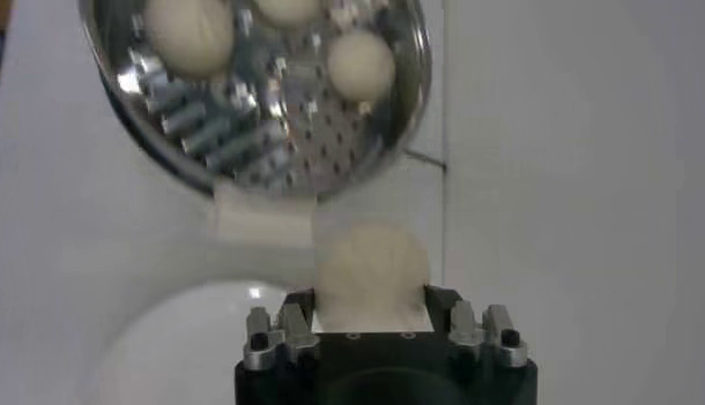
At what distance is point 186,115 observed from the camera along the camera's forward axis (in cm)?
34.7

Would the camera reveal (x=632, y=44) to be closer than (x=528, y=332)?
Yes

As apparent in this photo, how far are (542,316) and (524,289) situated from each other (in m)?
0.04

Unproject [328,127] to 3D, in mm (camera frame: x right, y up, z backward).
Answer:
(-25, 79, -406)

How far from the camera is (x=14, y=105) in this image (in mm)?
420

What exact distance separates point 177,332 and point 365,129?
12.65 inches

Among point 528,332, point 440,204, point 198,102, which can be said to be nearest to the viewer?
point 198,102

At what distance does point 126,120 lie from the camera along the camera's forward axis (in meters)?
0.30

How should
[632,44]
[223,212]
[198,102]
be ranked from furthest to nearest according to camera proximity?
[632,44] > [198,102] > [223,212]

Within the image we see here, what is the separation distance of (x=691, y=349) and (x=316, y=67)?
452mm

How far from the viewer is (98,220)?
435 millimetres

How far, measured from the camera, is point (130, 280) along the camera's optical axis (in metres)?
0.44

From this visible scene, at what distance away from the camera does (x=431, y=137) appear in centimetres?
64.4

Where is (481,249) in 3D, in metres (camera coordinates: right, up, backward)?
(0.198, -0.073, -0.583)

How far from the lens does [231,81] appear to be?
0.37 metres

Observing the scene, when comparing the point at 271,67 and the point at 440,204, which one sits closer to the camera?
the point at 271,67

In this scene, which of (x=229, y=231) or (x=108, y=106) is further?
(x=108, y=106)

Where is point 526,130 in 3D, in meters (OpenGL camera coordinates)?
(0.243, 0.100, -0.532)

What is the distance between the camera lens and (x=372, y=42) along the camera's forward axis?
0.40m

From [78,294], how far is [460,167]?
1.817 feet

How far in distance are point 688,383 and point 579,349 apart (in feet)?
0.33

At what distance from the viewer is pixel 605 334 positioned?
40.9 centimetres

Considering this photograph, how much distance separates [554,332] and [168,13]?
1.737 feet
